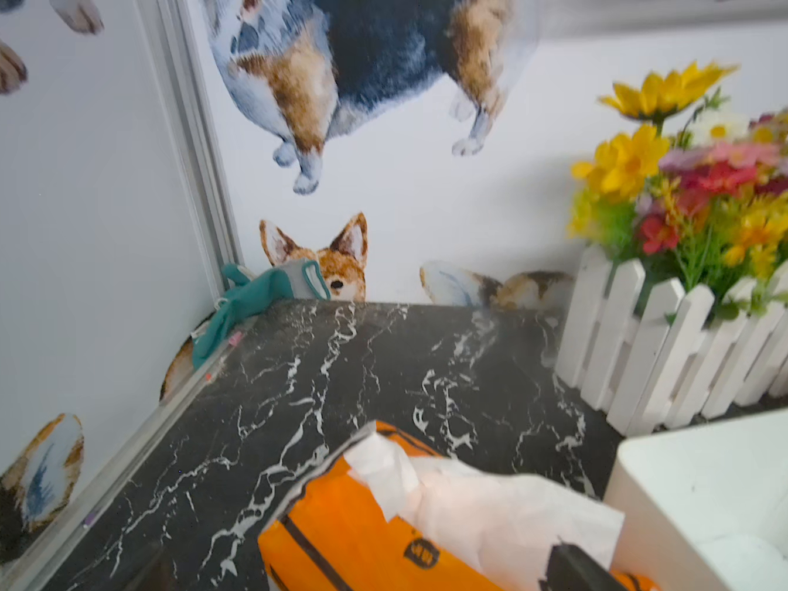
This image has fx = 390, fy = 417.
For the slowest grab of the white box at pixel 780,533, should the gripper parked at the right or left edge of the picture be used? left
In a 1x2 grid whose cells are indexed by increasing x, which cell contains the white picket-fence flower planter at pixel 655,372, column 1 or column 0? column 1
